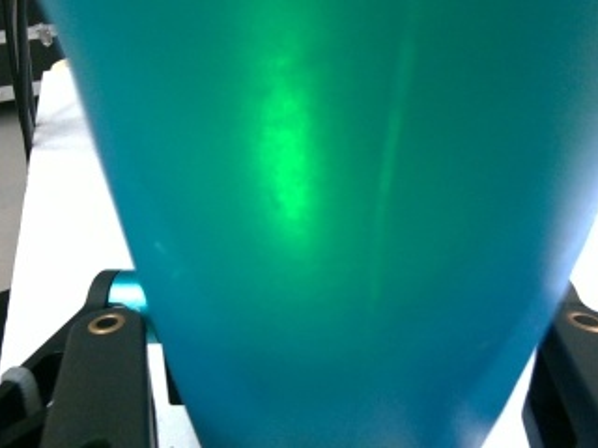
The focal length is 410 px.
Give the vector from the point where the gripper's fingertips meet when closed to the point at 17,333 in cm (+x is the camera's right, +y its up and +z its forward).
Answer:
(-12.2, -4.0, 5.2)

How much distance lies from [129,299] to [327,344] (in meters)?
0.048

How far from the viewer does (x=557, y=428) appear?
0.230 feet

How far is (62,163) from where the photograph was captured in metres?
0.257

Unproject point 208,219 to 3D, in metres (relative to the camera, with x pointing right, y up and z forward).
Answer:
(-0.011, 0.001, 0.047)

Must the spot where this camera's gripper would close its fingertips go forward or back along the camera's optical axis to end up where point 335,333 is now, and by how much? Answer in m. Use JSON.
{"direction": "back", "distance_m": 0.057}

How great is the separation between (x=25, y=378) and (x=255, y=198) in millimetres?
59

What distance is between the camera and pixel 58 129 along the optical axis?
0.950 feet

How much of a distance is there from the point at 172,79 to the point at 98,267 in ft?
0.586

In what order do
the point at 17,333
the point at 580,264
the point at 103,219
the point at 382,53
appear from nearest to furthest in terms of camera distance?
1. the point at 382,53
2. the point at 17,333
3. the point at 580,264
4. the point at 103,219

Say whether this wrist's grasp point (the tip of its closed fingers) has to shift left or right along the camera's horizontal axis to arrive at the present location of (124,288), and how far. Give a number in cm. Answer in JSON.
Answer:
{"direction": "left", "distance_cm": 4.0}

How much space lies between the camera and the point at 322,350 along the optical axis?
0.057 meters

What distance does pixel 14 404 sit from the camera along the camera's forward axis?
6.5 centimetres

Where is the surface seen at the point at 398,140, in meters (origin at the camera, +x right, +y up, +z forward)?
(0.010, 0.008, 0.040)

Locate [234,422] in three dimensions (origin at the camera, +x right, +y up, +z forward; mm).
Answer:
(-11, -35, 71)

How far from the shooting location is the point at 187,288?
0.181 feet

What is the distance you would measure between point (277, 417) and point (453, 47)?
0.059m

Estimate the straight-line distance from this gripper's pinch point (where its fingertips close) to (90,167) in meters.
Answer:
0.200

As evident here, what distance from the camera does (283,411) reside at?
6.6cm

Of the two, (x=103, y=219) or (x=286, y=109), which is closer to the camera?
(x=286, y=109)

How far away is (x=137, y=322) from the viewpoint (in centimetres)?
7.3

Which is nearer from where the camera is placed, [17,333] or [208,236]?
[208,236]

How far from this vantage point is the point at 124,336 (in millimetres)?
69

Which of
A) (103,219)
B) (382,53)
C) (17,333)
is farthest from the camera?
(103,219)

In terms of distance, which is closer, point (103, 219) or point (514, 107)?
point (514, 107)
